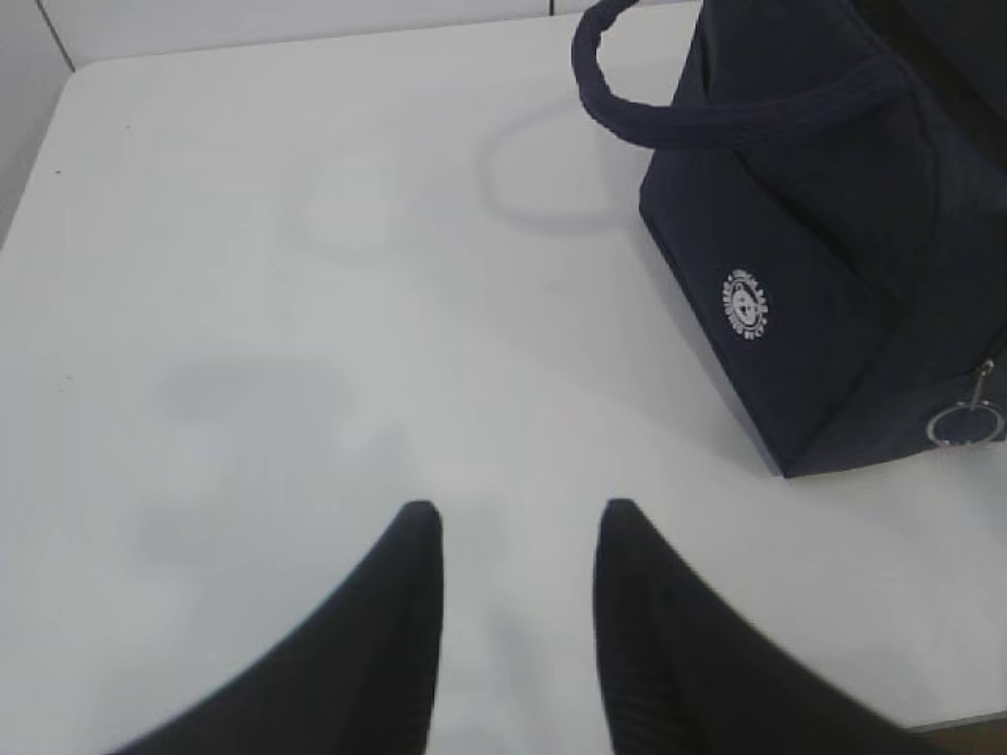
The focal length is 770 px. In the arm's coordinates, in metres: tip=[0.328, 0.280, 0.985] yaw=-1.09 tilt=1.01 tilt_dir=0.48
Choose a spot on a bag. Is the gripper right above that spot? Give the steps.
Bag: at (823, 195)
Spot straight below the gripper: below the picture
Gap right in the picture ≈ 0.129 m
Gap up in the picture ≈ 0.204 m
Picture right, in the arm's axes = (cos(yaw), sin(yaw)) = (cos(-1.09), sin(-1.09)) = (0.462, -0.887)
Picture up, in the arm's axes = (-sin(yaw), cos(yaw)) = (0.887, 0.462)
Move = gap right × picture right + gap up × picture up = 0.129 × (0.462, -0.887) + 0.204 × (0.887, 0.462) = (0.241, -0.020) m
Target = tip + move = (0.328, 0.280) + (0.241, -0.020) = (0.569, 0.260) m
Distance to move = √(0.241² + (-0.020)²) = 0.242 m
Lined up (within 0.02 m)? 0.242 ≥ 0.02, so no
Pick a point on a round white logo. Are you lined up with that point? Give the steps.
Round white logo: at (746, 307)
Spot straight below the gripper: below the picture
Gap right in the picture ≈ 0.120 m
Gap up in the picture ≈ 0.214 m
Picture right, in the arm's axes = (cos(yaw), sin(yaw)) = (cos(-1.09), sin(-1.09)) = (0.462, -0.887)
Picture up, in the arm's axes = (-sin(yaw), cos(yaw)) = (0.887, 0.462)
Move = gap right × picture right + gap up × picture up = 0.120 × (0.462, -0.887) + 0.214 × (0.887, 0.462) = (0.245, -0.008) m
Target = tip + move = (0.328, 0.280) + (0.245, -0.008) = (0.573, 0.272) m
Distance to move = √(0.245² + (-0.008)²) = 0.245 m
Lined up (within 0.02 m)? 0.245 ≥ 0.02, so no
